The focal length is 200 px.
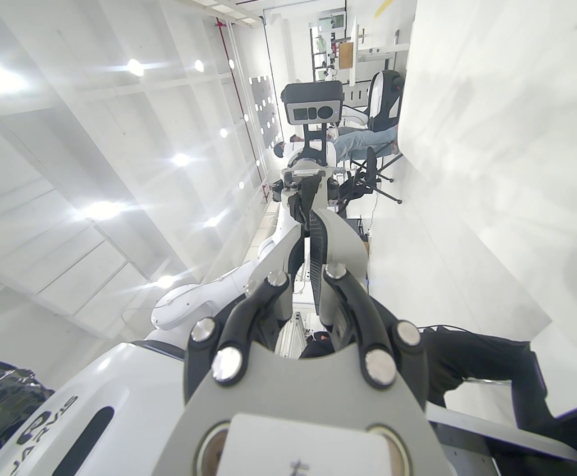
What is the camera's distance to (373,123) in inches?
98.58

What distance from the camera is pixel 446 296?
147.0 centimetres

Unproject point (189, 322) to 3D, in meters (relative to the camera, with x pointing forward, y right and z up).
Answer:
(0.507, -0.295, -0.252)

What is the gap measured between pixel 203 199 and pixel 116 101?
7.158 ft

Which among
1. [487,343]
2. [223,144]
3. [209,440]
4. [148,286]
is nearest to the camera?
[209,440]

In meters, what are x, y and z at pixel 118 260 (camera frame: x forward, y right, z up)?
(3.812, -3.548, -0.724)

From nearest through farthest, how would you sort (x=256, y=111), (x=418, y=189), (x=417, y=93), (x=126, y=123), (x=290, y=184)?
(x=290, y=184)
(x=417, y=93)
(x=418, y=189)
(x=126, y=123)
(x=256, y=111)

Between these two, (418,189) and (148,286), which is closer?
(418,189)

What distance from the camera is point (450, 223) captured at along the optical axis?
1.415m

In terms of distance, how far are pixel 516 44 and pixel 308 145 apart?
227 millimetres

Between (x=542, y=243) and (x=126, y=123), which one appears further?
(x=126, y=123)

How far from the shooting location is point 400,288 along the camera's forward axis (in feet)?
7.929

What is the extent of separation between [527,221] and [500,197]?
0.099 ft

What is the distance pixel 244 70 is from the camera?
237.14 inches

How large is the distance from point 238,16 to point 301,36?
5.810 feet

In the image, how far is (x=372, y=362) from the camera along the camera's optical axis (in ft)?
0.188

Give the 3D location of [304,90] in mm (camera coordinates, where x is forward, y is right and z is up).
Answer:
(224, -2, 147)

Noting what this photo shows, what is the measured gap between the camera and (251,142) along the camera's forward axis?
21.661 feet

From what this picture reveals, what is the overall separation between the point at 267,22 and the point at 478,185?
7473 millimetres

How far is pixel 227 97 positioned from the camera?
5.666 metres

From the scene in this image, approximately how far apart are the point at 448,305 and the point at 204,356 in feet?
6.046

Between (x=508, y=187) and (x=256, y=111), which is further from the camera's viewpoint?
(x=256, y=111)

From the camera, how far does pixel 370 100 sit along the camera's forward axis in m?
2.580
